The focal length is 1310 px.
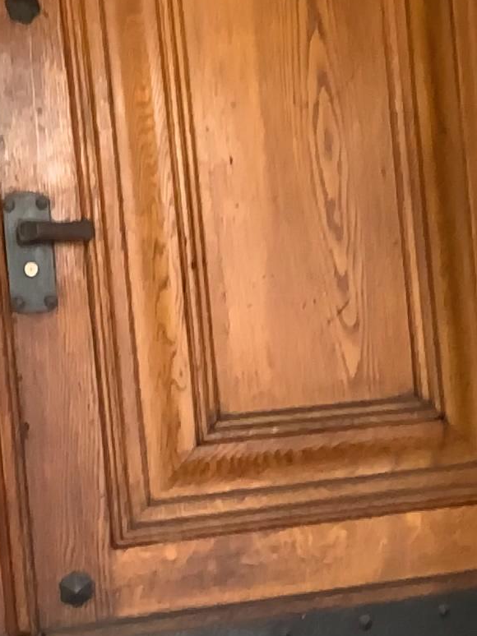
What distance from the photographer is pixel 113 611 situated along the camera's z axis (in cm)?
248

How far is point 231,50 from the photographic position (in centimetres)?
254

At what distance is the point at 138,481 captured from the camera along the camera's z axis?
2496 mm

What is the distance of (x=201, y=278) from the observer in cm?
253

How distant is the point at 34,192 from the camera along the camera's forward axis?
2460 millimetres

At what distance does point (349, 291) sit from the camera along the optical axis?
2571 millimetres

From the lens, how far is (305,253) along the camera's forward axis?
8.39 ft

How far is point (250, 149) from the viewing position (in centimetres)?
254

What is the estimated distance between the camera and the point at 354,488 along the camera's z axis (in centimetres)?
257
